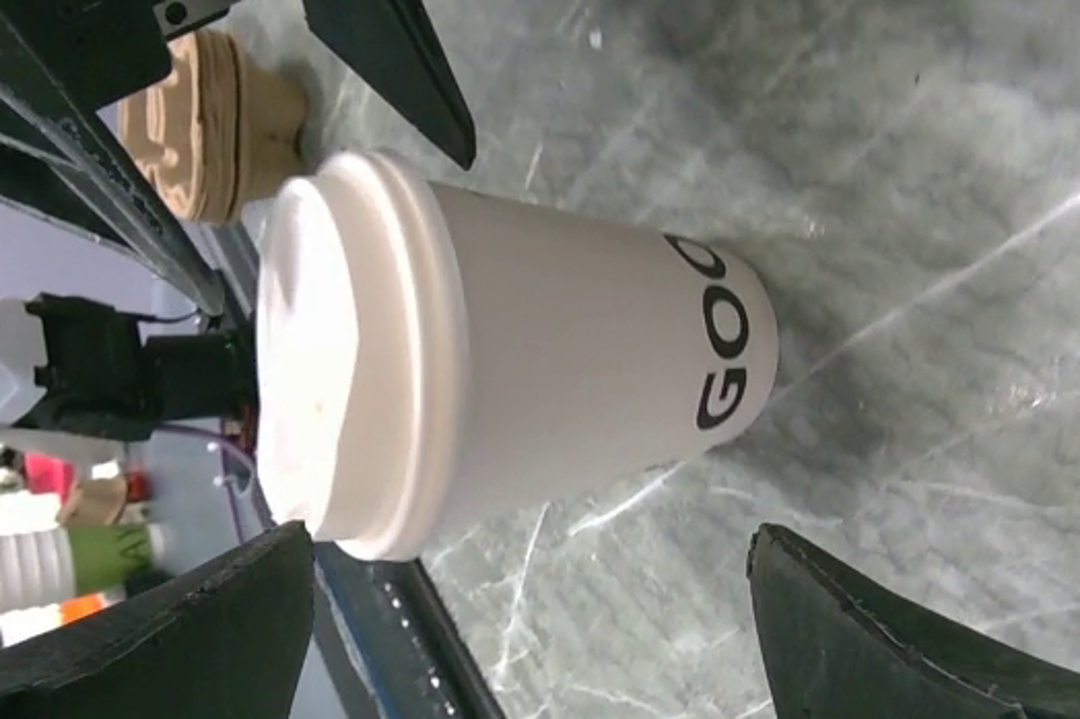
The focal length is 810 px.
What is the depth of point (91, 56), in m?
0.201
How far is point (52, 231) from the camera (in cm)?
73.8
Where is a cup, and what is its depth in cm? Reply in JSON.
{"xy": [528, 363], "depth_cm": 16.1}
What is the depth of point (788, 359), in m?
0.222
